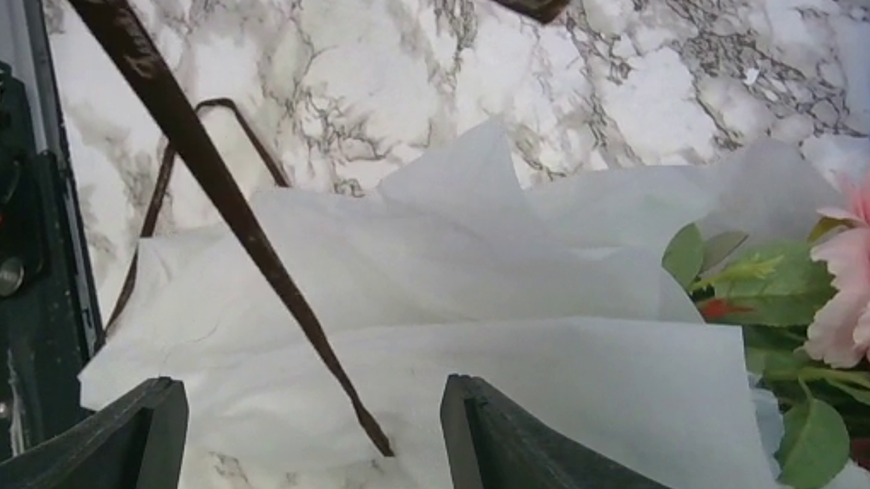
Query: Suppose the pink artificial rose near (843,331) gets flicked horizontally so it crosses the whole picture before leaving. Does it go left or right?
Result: left
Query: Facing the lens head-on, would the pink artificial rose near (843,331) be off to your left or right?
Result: left
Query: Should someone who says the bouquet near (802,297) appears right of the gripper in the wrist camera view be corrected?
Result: no
